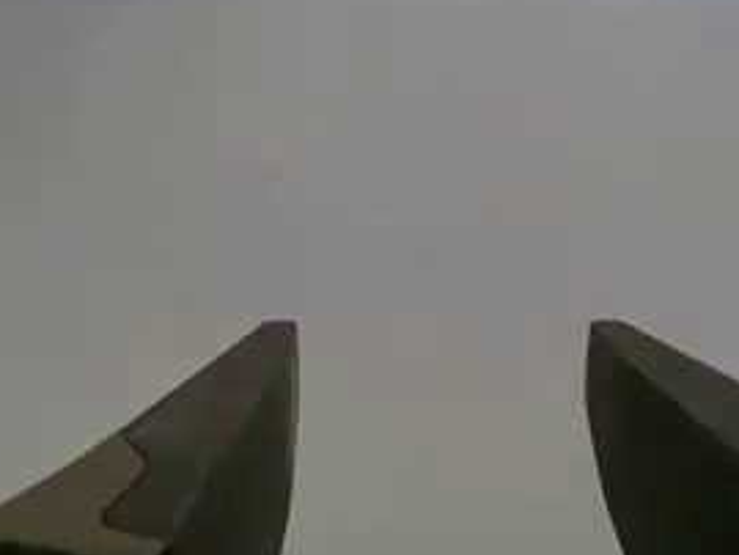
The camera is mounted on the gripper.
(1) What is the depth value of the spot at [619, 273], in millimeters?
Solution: 228 millimeters.
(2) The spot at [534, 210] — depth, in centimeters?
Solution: 23.7 centimeters.
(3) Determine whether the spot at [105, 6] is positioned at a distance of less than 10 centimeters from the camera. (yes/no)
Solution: No.
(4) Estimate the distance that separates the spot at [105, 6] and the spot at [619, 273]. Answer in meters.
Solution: 0.169 meters.
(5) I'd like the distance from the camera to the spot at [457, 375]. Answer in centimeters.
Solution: 20.5 centimeters.
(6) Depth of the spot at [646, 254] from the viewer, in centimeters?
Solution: 23.3 centimeters.
